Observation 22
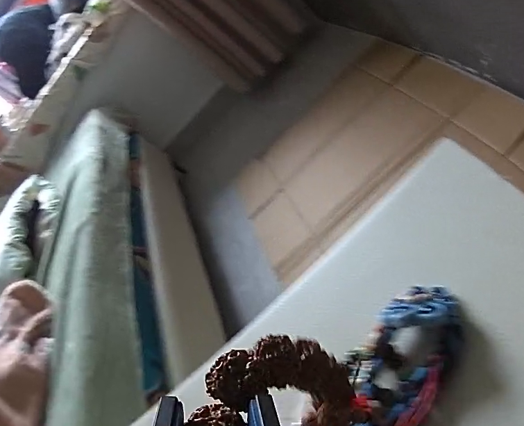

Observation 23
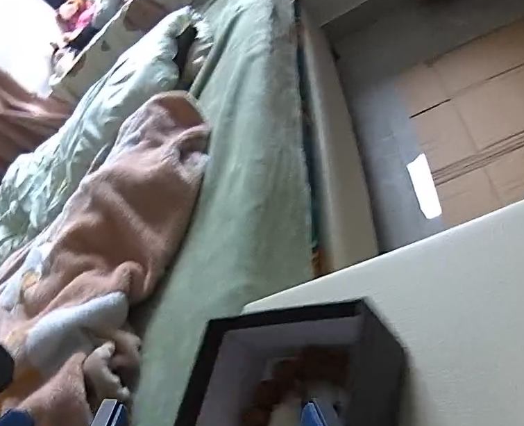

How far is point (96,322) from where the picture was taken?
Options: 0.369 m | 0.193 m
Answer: 0.369 m
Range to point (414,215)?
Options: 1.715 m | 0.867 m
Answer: 0.867 m
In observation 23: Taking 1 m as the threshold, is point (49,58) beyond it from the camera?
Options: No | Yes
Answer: Yes
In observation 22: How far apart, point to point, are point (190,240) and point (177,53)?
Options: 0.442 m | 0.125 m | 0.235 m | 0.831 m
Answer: 0.831 m
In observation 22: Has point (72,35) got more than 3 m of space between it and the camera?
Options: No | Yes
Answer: No
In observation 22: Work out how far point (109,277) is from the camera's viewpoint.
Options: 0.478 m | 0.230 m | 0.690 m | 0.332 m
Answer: 0.690 m
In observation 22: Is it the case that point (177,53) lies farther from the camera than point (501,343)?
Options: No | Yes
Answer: Yes
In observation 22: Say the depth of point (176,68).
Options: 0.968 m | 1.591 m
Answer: 1.591 m
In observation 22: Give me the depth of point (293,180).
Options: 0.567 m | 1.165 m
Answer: 1.165 m
